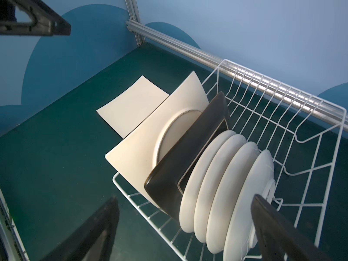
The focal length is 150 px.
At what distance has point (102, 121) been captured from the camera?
1.683ft

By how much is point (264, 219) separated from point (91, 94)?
0.65 meters

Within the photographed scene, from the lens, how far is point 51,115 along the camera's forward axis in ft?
1.80

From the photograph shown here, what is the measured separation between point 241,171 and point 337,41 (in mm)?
383

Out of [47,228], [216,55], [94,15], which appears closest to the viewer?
[47,228]

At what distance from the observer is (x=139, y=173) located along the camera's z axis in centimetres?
23.8

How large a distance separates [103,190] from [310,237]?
1.613 feet

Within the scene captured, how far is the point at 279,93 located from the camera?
16.44 inches

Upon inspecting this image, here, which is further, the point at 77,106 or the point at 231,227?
the point at 77,106

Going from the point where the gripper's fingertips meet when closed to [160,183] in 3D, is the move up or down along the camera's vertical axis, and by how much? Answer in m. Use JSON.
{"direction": "down", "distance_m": 0.022}

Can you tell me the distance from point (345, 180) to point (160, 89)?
591mm

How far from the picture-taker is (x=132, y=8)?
2.124 ft

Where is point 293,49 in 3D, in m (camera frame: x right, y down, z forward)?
(0.330, -0.208, 0.369)

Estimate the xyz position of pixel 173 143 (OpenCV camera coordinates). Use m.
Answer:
(0.000, 0.020, 0.256)

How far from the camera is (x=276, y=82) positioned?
41.6cm

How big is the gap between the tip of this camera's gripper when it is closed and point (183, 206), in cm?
14.6

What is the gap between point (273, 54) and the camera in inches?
16.09

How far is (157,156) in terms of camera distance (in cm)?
24.2

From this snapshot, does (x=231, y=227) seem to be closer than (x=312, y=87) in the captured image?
Yes

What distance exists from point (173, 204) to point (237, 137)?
0.15m

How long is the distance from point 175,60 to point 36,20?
1.812 feet

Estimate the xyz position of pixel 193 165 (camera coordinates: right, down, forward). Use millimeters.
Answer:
(31, 48, 225)

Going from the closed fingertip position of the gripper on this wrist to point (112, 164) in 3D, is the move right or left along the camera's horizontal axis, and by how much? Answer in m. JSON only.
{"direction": "left", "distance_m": 0.090}

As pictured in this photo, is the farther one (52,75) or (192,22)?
(52,75)

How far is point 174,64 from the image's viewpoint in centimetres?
63.6

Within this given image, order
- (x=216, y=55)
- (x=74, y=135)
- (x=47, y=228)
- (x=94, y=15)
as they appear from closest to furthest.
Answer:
(x=47, y=228)
(x=74, y=135)
(x=216, y=55)
(x=94, y=15)

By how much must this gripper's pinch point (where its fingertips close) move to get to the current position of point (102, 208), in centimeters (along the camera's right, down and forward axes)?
(-4.3, -0.4, -1.3)
